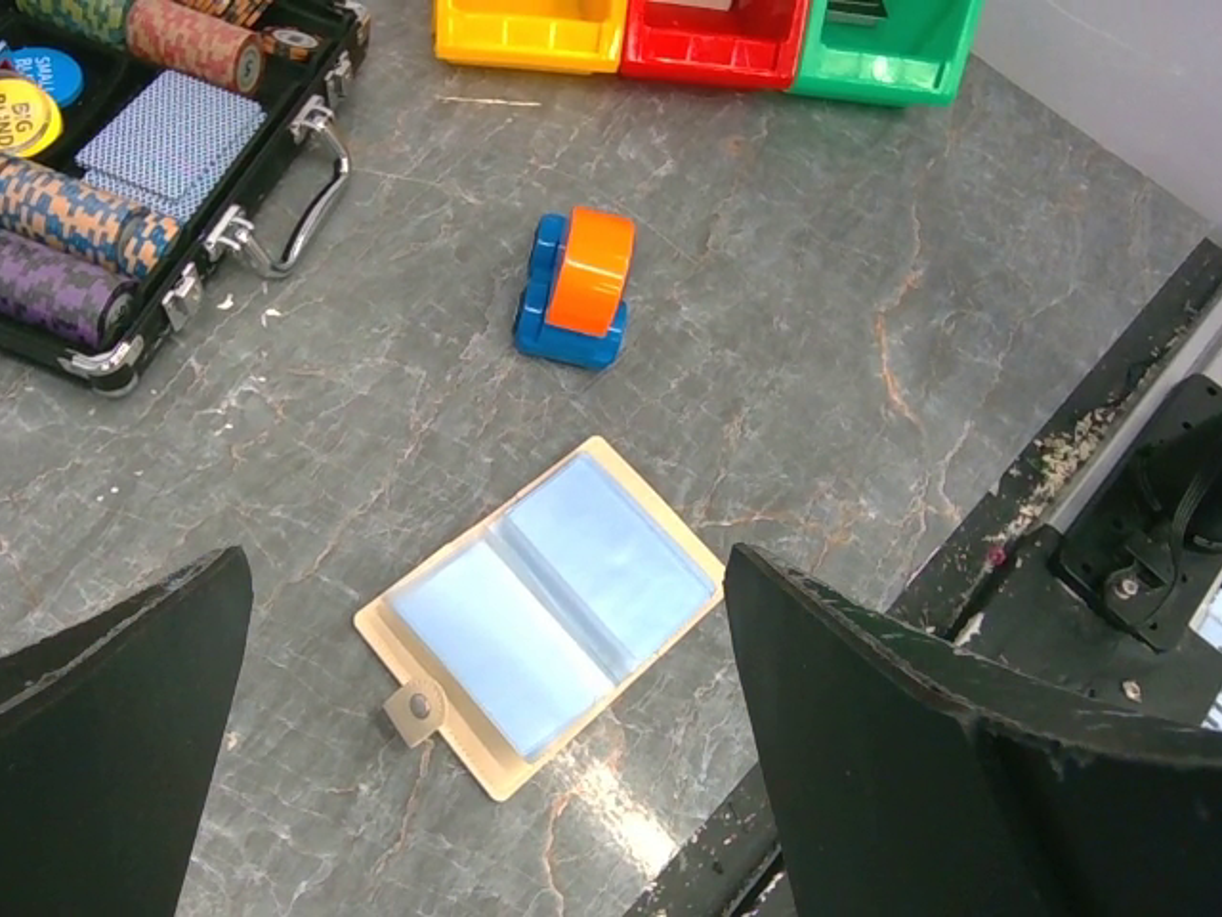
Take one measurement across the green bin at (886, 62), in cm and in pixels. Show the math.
Actual size ≈ 11.7 cm
Edge pixels: (800, 53), (967, 53)
Apparent size = 967 - 800 = 167 px
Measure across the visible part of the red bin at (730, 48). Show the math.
Actual size ≈ 11.7 cm
Edge pixels: (625, 44), (800, 44)
Apparent size = 800 - 625 = 175 px
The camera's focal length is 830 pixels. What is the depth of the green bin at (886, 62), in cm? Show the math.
Depth = focal length · actual size / apparent size = 830 · 11.7 / 167 = 58.1 cm
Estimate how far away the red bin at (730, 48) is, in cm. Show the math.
Depth = focal length · actual size / apparent size = 830 · 11.7 / 175 = 55.5 cm
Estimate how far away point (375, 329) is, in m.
0.449
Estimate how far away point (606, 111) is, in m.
0.555
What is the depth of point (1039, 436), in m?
0.487
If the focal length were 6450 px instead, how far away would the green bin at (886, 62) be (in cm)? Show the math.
Depth = focal length · actual size / apparent size = 6450 · 11.7 / 167 = 451.9 cm
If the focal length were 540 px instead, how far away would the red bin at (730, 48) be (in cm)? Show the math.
Depth = focal length · actual size / apparent size = 540 · 11.7 / 175 = 36.1 cm
